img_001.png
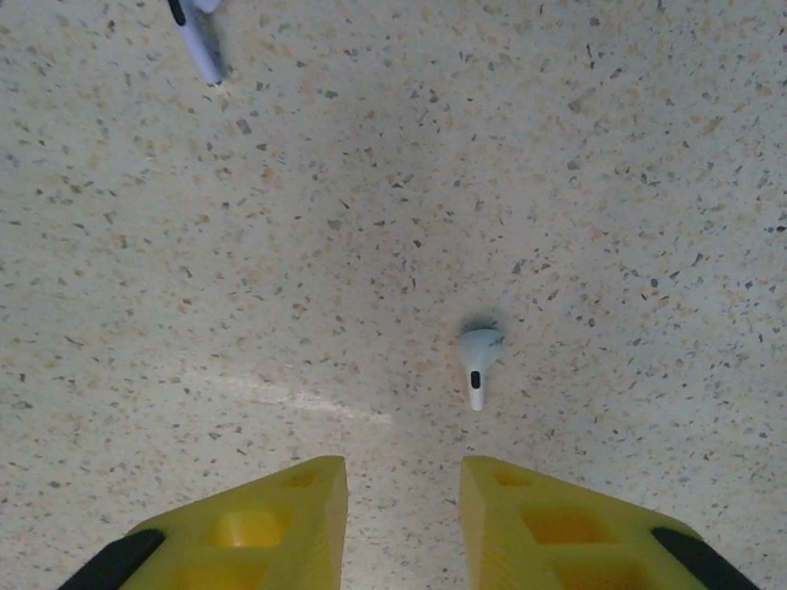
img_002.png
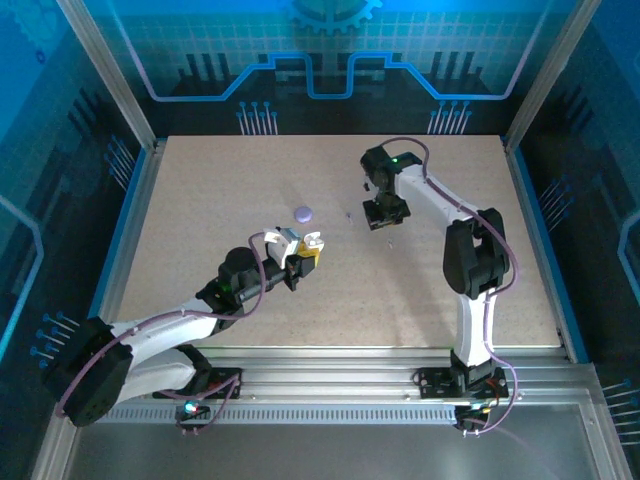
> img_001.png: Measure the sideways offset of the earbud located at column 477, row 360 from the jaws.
right by 1.0 in
